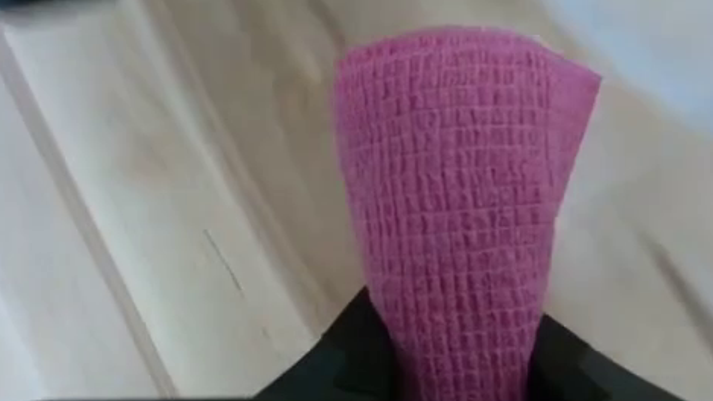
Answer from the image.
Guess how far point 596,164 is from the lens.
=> Around 5.3 in.
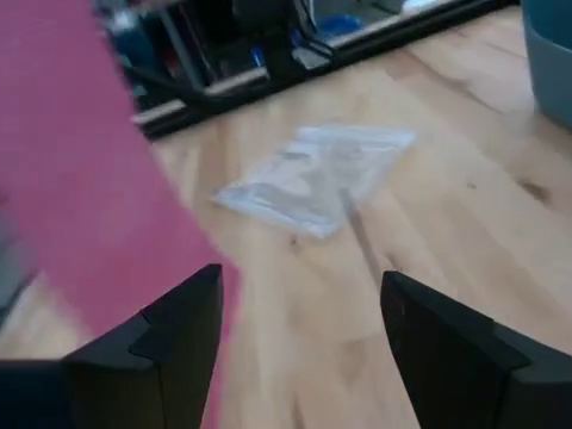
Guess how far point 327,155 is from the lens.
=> Around 16.9 in.
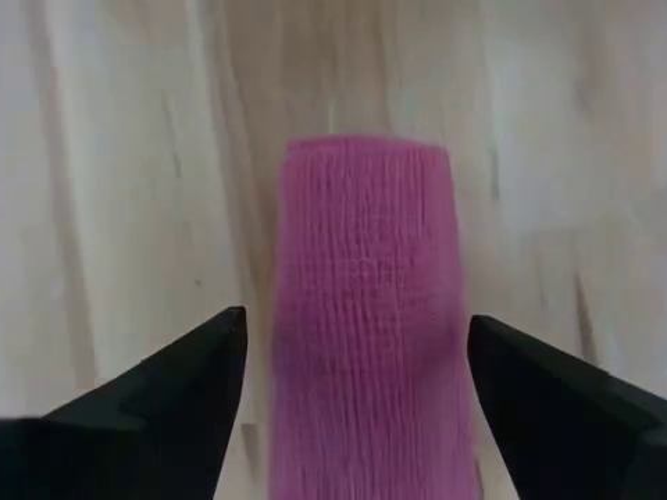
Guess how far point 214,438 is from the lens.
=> Around 3.2 in.
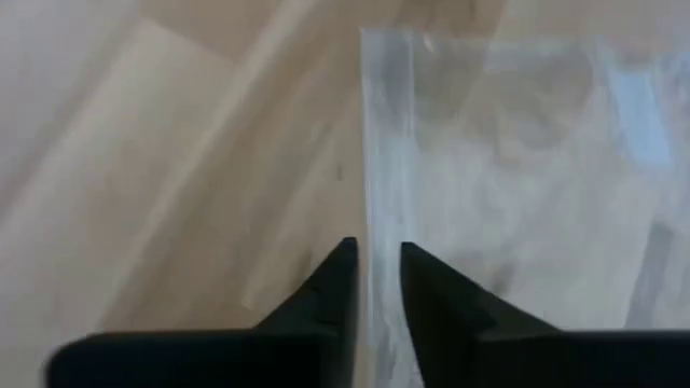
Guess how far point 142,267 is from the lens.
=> Around 4.5 in.
